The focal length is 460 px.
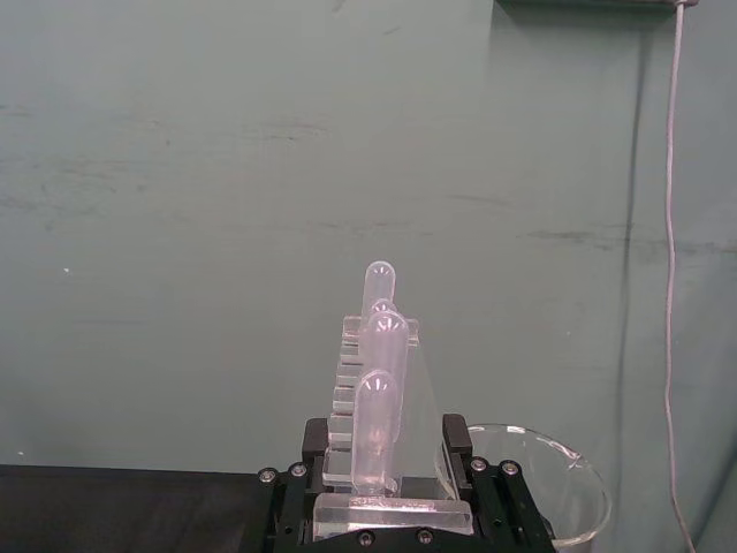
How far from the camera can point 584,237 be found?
68.9 cm

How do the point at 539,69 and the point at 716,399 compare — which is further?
the point at 716,399

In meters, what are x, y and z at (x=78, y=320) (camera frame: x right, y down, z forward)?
(-0.473, 0.071, 0.739)

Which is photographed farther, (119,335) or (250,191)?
(119,335)

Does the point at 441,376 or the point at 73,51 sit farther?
the point at 441,376

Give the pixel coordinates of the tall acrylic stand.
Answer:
(380, 396)

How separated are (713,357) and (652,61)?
0.496m

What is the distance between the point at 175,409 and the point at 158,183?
399mm

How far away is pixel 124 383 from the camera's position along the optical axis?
2.559 feet

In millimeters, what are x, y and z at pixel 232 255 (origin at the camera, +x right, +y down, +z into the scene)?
(-210, -35, 706)

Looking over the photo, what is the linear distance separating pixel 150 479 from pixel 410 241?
0.460 meters

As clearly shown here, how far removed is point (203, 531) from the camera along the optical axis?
34.2 cm

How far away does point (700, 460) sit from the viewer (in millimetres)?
843

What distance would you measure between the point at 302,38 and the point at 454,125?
0.786ft

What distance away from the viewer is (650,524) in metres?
0.908

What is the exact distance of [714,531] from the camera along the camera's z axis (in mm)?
888

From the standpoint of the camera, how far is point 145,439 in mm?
824

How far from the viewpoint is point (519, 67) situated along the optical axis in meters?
0.628
